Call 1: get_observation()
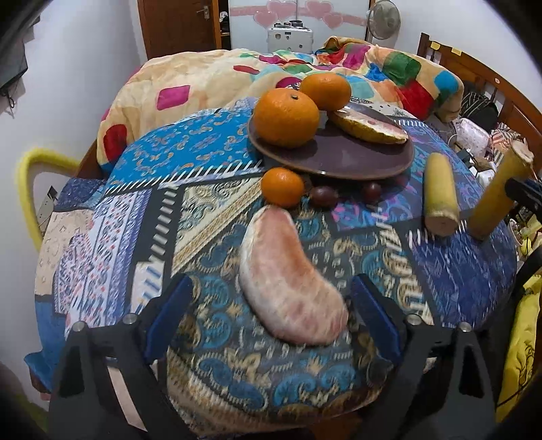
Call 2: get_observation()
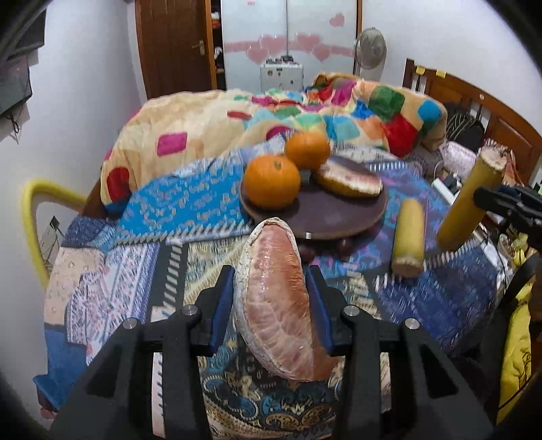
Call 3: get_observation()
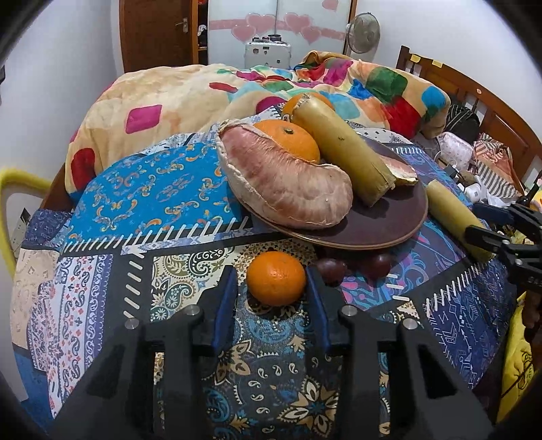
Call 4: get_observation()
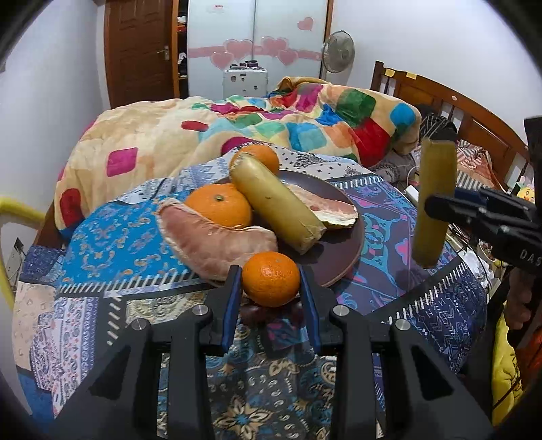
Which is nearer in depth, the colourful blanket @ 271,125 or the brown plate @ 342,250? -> the brown plate
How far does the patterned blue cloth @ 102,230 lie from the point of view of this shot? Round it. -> roughly 8 in
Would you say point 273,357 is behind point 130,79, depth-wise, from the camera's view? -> no
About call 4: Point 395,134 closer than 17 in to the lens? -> no
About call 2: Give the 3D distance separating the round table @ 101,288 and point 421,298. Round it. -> roughly 14 in
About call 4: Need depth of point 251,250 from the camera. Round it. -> roughly 6 in
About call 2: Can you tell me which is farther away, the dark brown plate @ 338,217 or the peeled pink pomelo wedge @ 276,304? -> the dark brown plate
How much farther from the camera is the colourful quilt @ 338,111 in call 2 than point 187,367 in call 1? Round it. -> 22 in
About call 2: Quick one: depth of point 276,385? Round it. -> roughly 5 in
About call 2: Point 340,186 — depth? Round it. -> roughly 10 in
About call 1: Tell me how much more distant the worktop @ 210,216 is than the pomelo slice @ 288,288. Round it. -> roughly 2 in
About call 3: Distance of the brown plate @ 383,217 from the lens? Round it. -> roughly 6 in
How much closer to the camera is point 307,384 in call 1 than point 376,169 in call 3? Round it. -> 2 in
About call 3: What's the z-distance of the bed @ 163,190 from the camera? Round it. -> roughly 7 in
